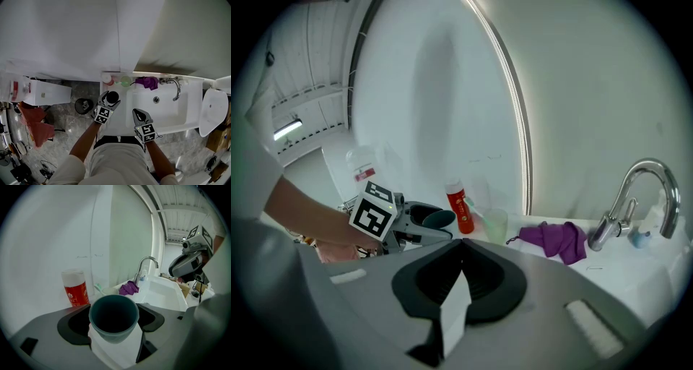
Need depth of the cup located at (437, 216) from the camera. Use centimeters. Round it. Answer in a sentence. In this image, the depth of the cup located at (437, 216) is roughly 27 centimetres.
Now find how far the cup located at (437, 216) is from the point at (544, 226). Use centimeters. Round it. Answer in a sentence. The direct distance between the point at (544, 226) and the cup located at (437, 216) works out to 31 centimetres.
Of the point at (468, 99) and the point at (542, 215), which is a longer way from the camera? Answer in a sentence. In this photo, of the point at (468, 99) and the point at (542, 215), the more distant one is the point at (542, 215).
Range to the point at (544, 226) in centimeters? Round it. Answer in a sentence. From the lens, the point at (544, 226) is about 26 centimetres away.
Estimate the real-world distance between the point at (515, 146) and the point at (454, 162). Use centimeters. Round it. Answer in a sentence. As the crow flies, the point at (515, 146) to the point at (454, 162) is 24 centimetres.
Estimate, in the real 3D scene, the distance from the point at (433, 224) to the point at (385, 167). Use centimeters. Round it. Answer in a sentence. As the crow flies, the point at (433, 224) to the point at (385, 167) is 99 centimetres.
